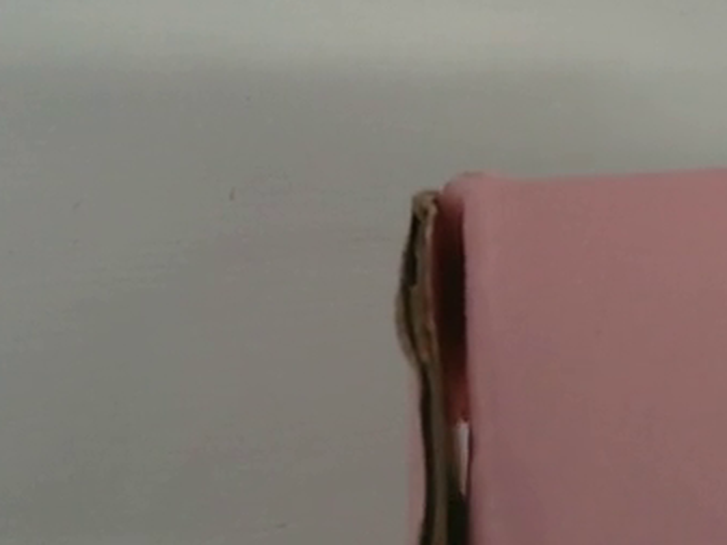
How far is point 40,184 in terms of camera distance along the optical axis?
0.236 metres

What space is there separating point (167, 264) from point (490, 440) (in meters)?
0.181

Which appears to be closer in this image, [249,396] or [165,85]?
[249,396]

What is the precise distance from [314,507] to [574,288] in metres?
0.157

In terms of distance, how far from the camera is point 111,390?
0.214 metres

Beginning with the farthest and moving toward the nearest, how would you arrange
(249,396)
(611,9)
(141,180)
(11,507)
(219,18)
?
(611,9) → (219,18) → (141,180) → (249,396) → (11,507)

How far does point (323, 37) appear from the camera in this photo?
289 millimetres

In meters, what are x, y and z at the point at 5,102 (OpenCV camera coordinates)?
(-0.095, -0.045, 0.245)

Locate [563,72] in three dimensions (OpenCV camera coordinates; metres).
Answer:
(0.075, -0.075, 0.315)

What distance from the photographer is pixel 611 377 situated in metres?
0.065

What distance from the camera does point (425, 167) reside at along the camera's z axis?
274mm

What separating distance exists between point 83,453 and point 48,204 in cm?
6.8

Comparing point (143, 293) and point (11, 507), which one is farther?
point (143, 293)

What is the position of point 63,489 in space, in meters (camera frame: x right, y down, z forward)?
(-0.067, 0.050, 0.200)

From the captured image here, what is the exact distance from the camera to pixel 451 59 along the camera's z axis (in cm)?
30.1

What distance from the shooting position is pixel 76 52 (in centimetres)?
26.0

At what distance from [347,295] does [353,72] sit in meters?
0.083

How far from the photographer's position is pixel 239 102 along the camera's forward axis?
26.7 centimetres

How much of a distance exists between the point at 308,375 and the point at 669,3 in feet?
0.786

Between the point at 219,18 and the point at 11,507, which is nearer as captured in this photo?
the point at 11,507

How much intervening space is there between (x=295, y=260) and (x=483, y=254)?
0.177 meters

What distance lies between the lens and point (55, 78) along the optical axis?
25.3 centimetres

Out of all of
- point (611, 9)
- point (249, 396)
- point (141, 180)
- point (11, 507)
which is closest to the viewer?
point (11, 507)
